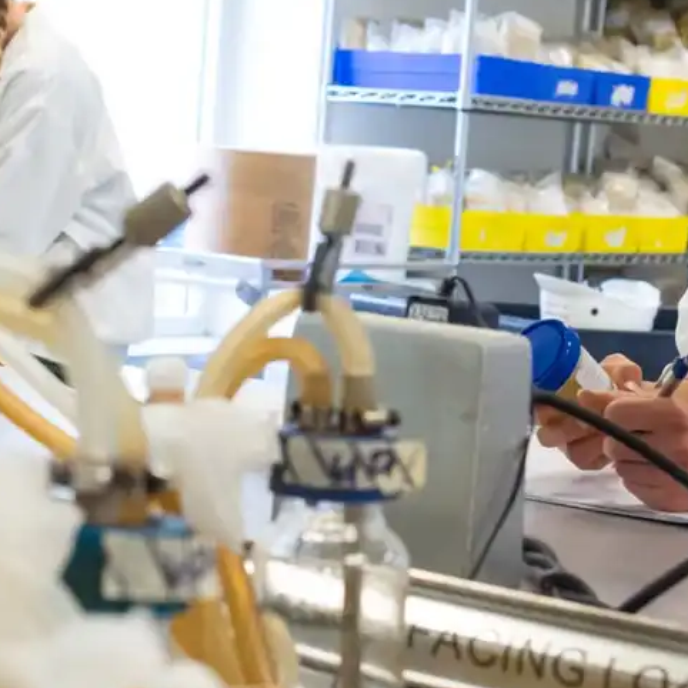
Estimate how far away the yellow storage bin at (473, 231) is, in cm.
549.6
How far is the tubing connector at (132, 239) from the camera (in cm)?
64.4
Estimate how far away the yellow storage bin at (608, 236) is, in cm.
593.0
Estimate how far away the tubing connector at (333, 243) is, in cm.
75.4
